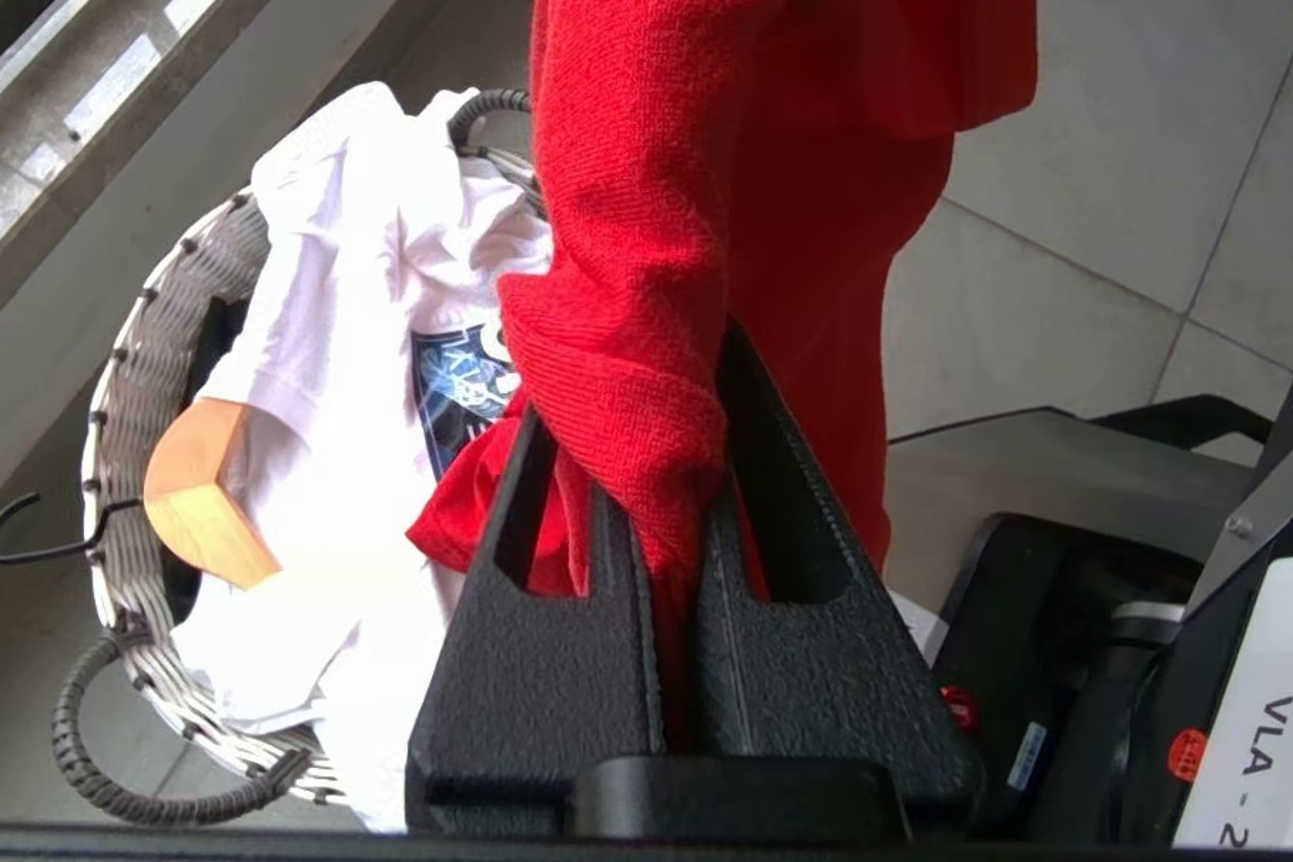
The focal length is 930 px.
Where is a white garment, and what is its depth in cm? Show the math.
Pixel: (362, 264)
Endpoints: (250, 731), (416, 114)
Size in pixels = √((416 − 250)² + (731 − 114)²) = 639 px
Real size ≈ 36.9 cm
Depth = focal length × real size ÷ size in pixels = 930 × 36.9 ÷ 639 = 53.7 cm
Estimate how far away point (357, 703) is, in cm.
49.4
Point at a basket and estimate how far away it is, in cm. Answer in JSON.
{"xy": [133, 408], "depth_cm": 57.0}
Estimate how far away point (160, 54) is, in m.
0.697
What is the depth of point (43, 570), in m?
0.841
